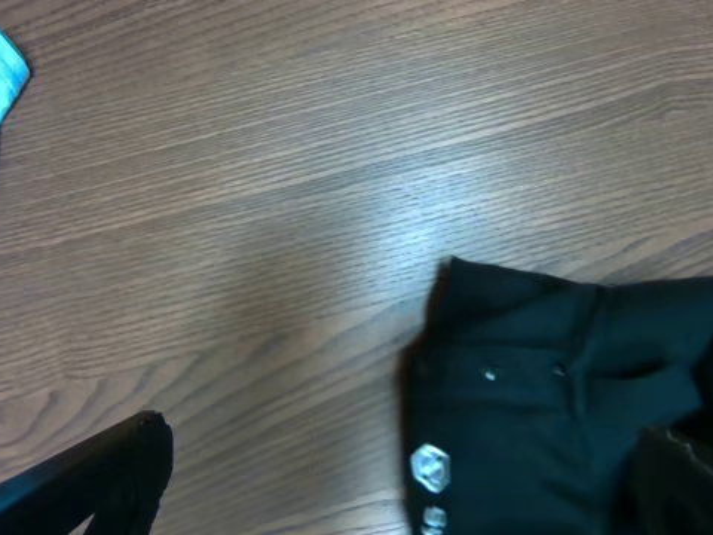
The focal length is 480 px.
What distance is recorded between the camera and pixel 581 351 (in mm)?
281

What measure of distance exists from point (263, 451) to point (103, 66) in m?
0.268

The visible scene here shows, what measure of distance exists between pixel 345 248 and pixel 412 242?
0.044 m

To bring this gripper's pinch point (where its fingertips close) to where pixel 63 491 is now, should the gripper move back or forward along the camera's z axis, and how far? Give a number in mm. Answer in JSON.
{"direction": "back", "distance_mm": 24}

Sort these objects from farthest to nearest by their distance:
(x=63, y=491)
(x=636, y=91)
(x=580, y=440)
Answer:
(x=636, y=91) > (x=580, y=440) > (x=63, y=491)

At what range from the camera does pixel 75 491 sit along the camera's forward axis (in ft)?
0.239

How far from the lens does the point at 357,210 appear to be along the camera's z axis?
322 mm

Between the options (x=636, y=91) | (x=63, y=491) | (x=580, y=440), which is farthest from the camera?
(x=636, y=91)

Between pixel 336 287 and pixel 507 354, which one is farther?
pixel 336 287

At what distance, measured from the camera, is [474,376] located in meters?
0.284

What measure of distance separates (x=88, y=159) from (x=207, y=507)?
9.27 inches

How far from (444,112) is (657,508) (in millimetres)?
282

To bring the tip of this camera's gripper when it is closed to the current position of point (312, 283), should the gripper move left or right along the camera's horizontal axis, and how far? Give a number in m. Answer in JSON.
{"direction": "left", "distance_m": 0.037}

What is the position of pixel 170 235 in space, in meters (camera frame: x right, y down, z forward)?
(-0.118, -0.020, 0.323)

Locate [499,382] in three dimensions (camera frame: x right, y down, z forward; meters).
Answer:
(0.086, 0.069, 0.282)

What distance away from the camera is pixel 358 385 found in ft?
1.051

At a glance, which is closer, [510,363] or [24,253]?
[510,363]

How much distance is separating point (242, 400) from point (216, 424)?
0.023 m

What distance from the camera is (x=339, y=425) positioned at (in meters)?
0.320

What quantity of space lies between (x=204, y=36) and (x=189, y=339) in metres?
0.197

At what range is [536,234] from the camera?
32.0 centimetres

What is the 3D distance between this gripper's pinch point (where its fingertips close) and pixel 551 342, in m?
0.221

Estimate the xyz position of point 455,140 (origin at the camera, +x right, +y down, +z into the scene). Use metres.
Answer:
(0.067, -0.086, 0.321)

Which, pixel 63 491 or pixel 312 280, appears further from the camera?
pixel 312 280

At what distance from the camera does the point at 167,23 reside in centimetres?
32.5

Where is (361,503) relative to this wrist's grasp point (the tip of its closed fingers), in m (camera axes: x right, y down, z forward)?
(-0.005, 0.122, 0.225)

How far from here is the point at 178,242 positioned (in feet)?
1.059
